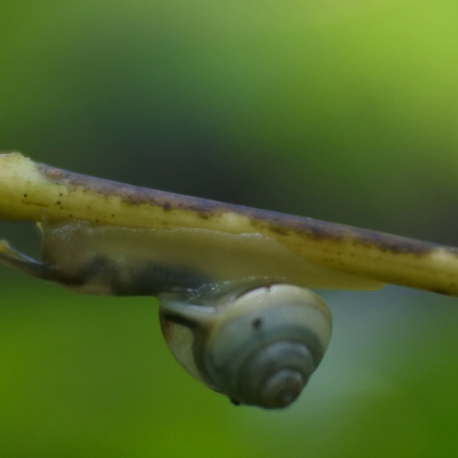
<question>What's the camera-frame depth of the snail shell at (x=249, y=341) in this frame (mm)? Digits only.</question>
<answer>82</answer>
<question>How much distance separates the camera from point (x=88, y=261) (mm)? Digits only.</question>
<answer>85</answer>
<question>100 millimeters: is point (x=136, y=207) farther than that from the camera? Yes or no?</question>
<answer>No</answer>
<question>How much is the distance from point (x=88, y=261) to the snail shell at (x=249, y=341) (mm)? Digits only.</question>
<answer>16</answer>
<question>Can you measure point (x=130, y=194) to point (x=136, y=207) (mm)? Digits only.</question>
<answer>1</answer>
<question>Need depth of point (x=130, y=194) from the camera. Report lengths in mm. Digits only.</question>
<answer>74</answer>
